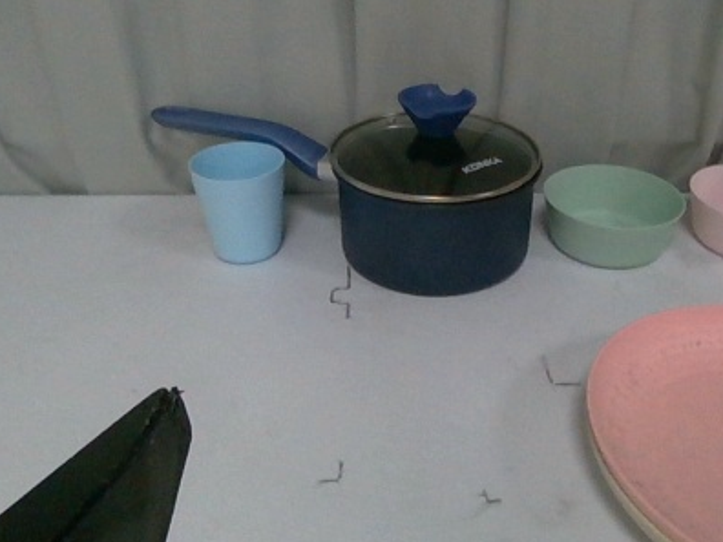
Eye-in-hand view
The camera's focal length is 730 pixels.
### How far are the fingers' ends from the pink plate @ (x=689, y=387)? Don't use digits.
forty-one centimetres

